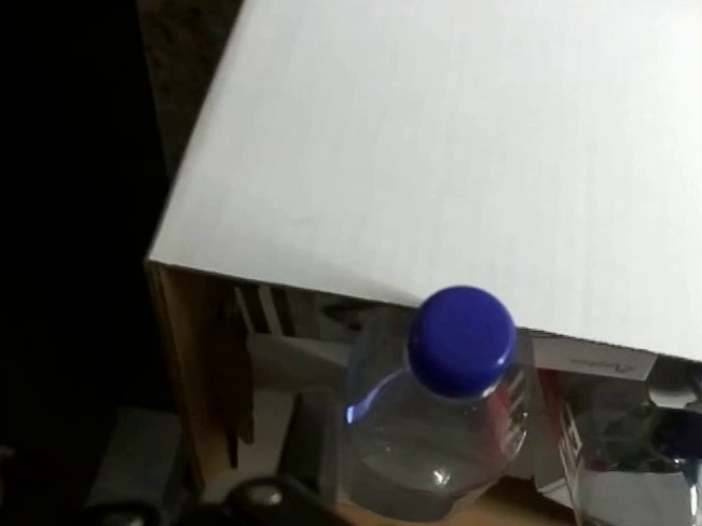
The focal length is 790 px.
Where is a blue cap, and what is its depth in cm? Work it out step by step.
Position in the image: (462, 340)
Edge pixels: (462, 286), (462, 397)
Apparent size = 397 - 286 = 111 px
Real size: about 3.1 cm
Depth = focal length * real size / apparent size = 790 * 3.1 / 111 = 22.1 cm
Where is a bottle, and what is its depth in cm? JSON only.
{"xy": [648, 458], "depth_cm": 31.9}
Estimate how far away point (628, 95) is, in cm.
30.9
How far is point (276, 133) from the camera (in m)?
0.273
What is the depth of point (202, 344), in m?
0.322
